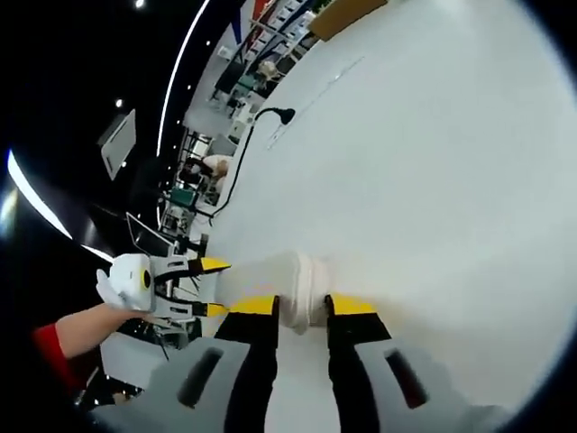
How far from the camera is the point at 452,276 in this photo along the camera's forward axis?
69 millimetres

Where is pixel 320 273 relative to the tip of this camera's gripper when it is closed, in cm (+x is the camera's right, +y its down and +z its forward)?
(0.5, -0.8, 0.8)

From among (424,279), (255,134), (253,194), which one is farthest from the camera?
(255,134)

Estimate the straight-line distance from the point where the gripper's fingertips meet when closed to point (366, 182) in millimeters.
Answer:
90

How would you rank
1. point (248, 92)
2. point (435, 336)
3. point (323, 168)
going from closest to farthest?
1. point (435, 336)
2. point (323, 168)
3. point (248, 92)

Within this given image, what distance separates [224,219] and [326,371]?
48.8cm

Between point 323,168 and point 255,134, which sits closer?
point 323,168

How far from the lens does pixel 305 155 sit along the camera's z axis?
0.248 meters

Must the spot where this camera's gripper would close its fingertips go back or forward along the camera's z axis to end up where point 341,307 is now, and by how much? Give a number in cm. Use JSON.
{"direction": "back", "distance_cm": 3.7}

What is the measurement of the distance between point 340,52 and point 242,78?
403.9 centimetres

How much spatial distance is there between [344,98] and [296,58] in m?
3.156

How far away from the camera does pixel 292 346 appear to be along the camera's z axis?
5.39 inches

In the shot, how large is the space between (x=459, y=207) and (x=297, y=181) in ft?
0.609

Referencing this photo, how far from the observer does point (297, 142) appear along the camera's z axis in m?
0.285

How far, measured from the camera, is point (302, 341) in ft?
0.431

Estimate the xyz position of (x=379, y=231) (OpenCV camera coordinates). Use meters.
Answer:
(0.054, 0.014, 0.119)

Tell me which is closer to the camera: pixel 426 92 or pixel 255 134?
pixel 426 92

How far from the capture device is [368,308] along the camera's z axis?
3.37 inches

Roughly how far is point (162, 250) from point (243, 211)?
576mm

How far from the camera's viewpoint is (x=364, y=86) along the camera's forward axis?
190mm

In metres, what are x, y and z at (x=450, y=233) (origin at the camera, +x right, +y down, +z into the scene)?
(0.082, 0.012, 0.078)

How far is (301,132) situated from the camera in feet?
0.945

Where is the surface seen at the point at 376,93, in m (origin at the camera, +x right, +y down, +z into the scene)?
(0.085, -0.127, 0.167)

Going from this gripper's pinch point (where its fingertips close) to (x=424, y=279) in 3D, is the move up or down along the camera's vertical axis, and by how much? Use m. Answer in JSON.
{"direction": "up", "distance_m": 0.018}

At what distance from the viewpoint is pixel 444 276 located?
0.240ft

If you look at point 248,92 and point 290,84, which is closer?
point 290,84

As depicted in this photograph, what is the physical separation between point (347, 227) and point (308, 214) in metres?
0.057
